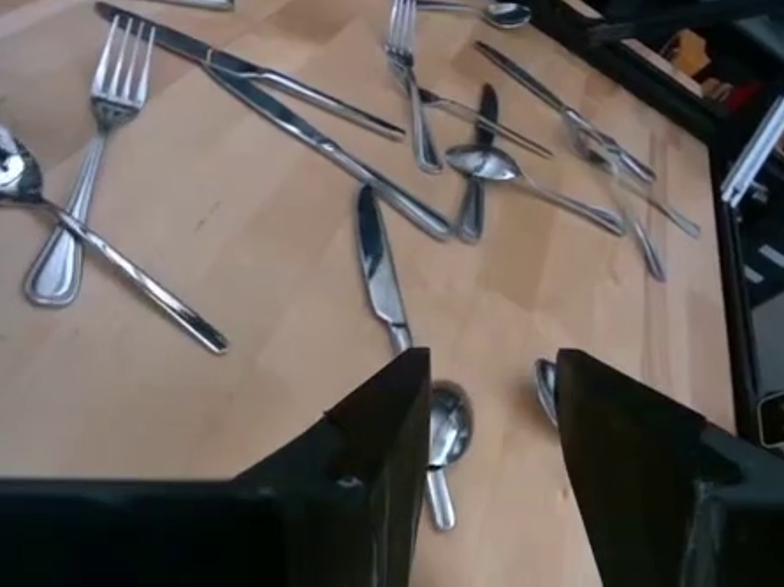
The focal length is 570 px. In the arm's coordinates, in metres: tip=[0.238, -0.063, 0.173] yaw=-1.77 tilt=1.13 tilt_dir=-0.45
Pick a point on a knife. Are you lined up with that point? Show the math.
Knife: at (194, 50)
Spot straight below the gripper: (245, 582)
Error right in the image ≈ -0.106 m
Error up in the image ≈ 0.316 m
Image right, in the arm's axes = (cos(yaw), sin(yaw)) = (cos(-1.77), sin(-1.77)) = (-0.198, -0.980)
Image up, in the arm's axes = (-sin(yaw), cos(yaw)) = (0.980, -0.198)
Move = error right * image right + error up * image up = -0.106 * (-0.198, -0.980) + 0.316 * (0.980, -0.198) = (0.331, 0.041) m
Goal = tip + move = (0.238, -0.063) + (0.331, 0.041) = (0.569, -0.022) m
Distance to move = sqrt(0.331^2 + 0.041^2) = 0.334 m
Lined up (within 0.02 m)? 0.334 >= 0.02, so no
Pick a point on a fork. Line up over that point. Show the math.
Fork: at (53, 282)
Spot straight below the gripper: (245, 582)
Error right in the image ≈ -0.113 m
Error up in the image ≈ 0.112 m
Image right, in the arm's axes = (cos(yaw), sin(yaw)) = (cos(-1.77), sin(-1.77)) = (-0.198, -0.980)
Image up, in the arm's axes = (-sin(yaw), cos(yaw)) = (0.980, -0.198)
Move = error right * image right + error up * image up = -0.113 * (-0.198, -0.980) + 0.112 * (0.980, -0.198) = (0.132, 0.089) m
Goal = tip + move = (0.238, -0.063) + (0.132, 0.089) = (0.370, 0.026) m
Distance to move = sqrt(0.132^2 + 0.089^2) = 0.159 m
Lined up before moving (within 0.02 m)? 0.159 >= 0.02, so no
